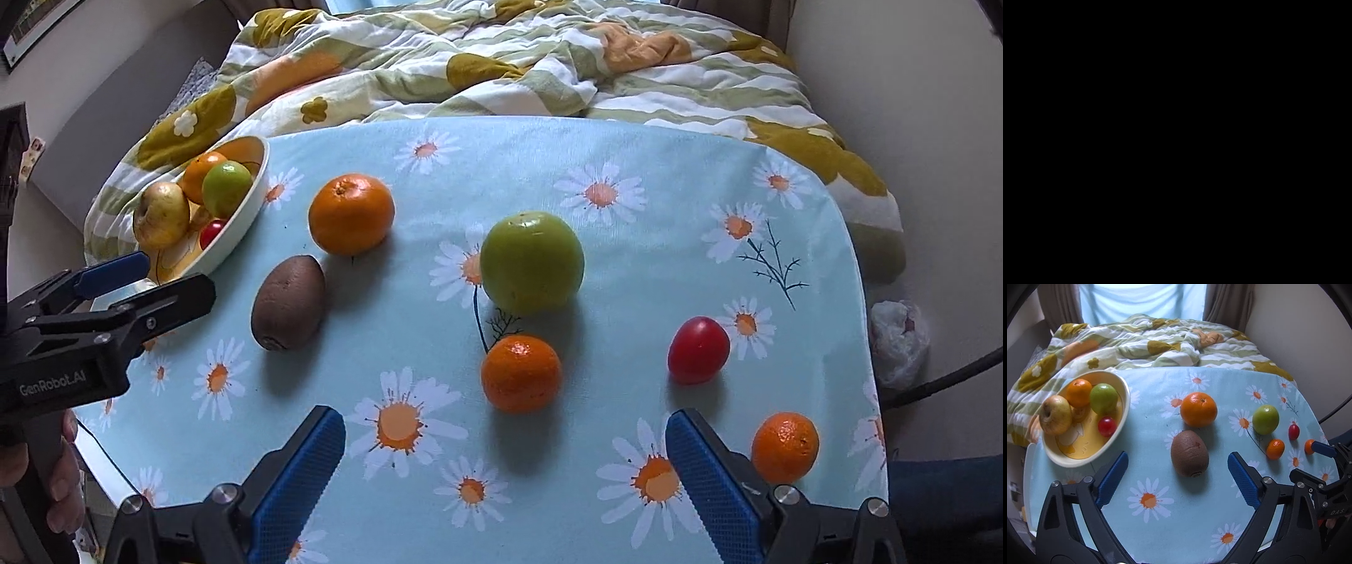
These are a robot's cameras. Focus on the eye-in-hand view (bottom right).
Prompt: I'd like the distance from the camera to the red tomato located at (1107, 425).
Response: about 17.4 centimetres

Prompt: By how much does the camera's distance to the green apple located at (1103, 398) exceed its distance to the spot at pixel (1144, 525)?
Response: about 4.9 centimetres

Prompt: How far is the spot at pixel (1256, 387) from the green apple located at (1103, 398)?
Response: about 33.1 centimetres

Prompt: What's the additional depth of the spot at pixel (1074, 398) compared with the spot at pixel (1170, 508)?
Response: about 3.5 centimetres

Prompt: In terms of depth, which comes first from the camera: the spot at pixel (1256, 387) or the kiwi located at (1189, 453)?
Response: the kiwi located at (1189, 453)

